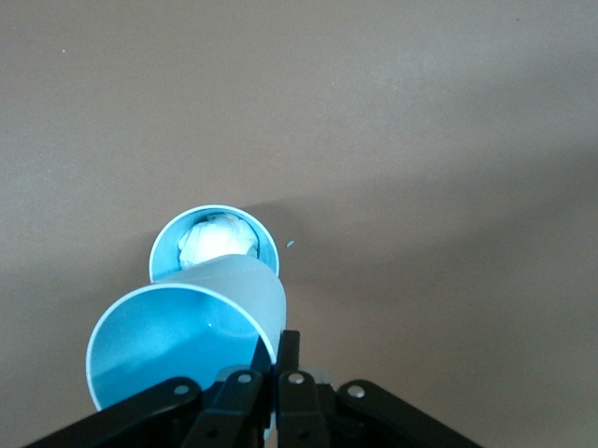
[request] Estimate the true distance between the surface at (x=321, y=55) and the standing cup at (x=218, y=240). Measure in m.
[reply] 0.175m.
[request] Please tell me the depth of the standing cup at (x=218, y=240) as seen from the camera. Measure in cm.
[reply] 23.0cm.
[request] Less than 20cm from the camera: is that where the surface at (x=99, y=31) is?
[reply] No.
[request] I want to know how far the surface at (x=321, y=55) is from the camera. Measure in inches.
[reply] 11.5in.
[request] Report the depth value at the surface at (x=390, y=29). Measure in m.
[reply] 0.298m.
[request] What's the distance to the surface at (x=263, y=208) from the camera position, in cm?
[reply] 29.9cm.
